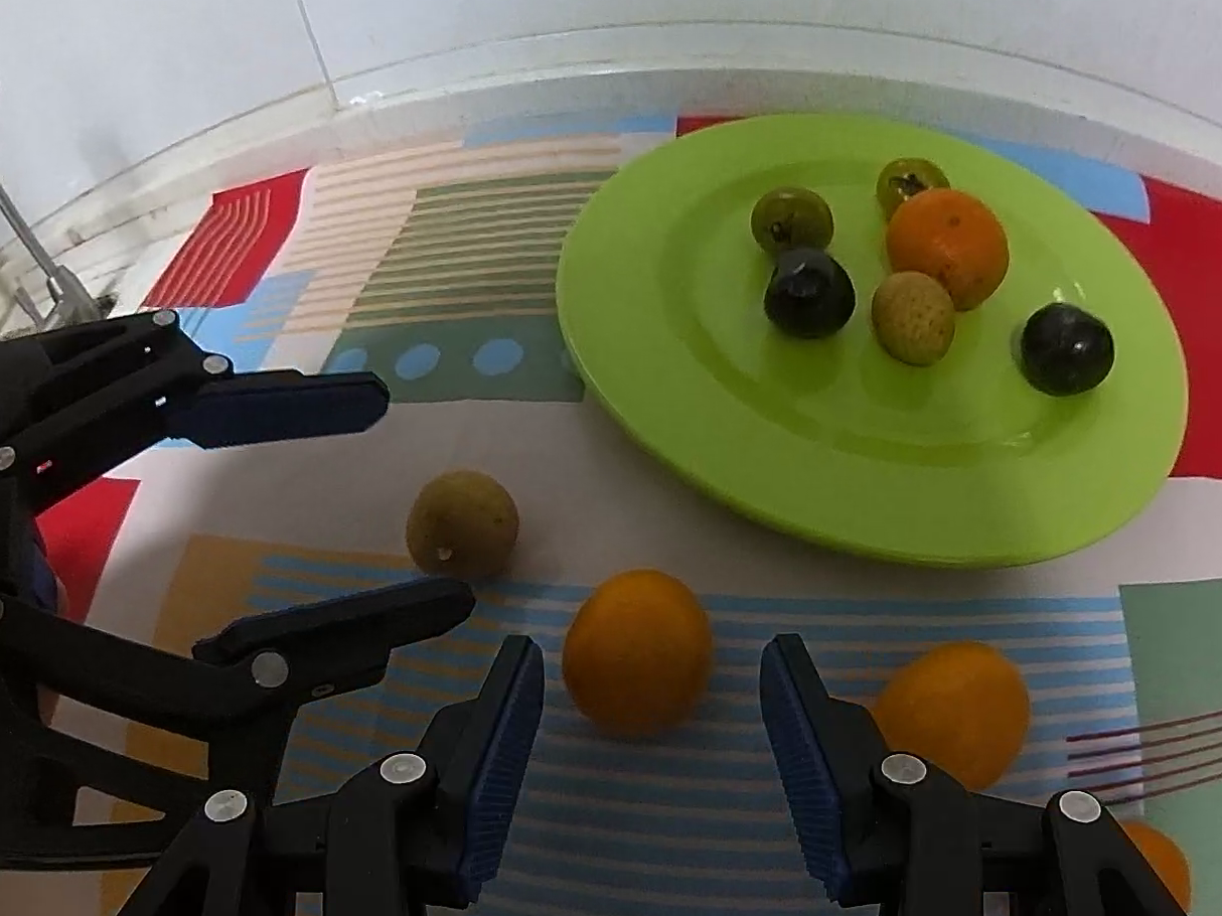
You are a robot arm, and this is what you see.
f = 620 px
**If the smaller orange seen at 946,235 were turned to face the orange fruit seen at 639,647, would it be facing to the left or right in the photo?
A) right
B) left**
B)

**Using screen coordinates where y increases downward, is the dy needed to move a cursor from the smaller orange seen at 946,235 to the orange fruit seen at 639,647 positive or negative?
A) positive
B) negative**
A)

